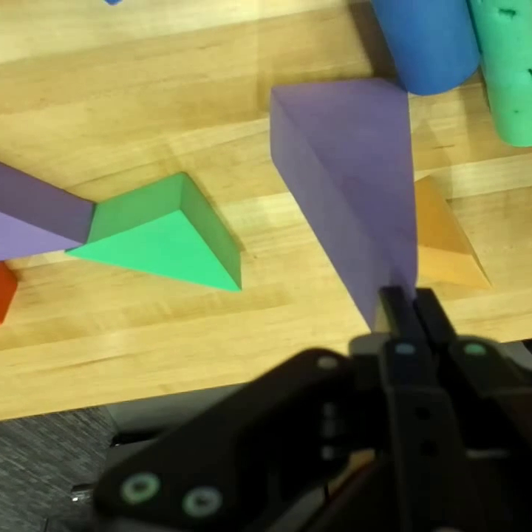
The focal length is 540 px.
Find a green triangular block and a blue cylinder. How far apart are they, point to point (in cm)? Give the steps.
Green triangular block: pixel (171, 233), depth ~ 29.5 cm
Blue cylinder: pixel (430, 44), depth ~ 23.6 cm
Difference across the image ~ 15.0 cm
Depth difference = 29.5 - 23.6 = 5.9 cm
Straight-line distance = sqrt(difference across the image**2 + depth difference**2) = sqrt(15.0**2 + 5.9**2) = 16.1 cm
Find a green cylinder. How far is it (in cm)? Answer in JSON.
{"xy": [522, 74], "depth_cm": 25.2}
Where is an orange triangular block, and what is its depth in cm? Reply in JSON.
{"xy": [447, 240], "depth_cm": 29.4}
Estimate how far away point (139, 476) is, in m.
0.085
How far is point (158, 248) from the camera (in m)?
0.301
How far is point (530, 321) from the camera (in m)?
0.455
